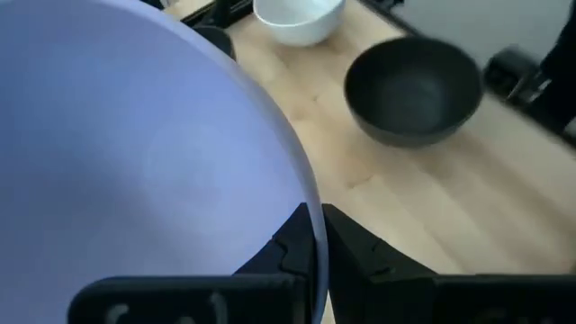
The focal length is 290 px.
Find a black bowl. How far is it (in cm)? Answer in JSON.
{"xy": [412, 84], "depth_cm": 38.9}
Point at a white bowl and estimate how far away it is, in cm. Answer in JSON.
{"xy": [299, 31], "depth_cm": 44.0}
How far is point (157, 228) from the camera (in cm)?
14.1
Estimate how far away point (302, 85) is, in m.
0.464
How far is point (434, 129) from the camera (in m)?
0.367
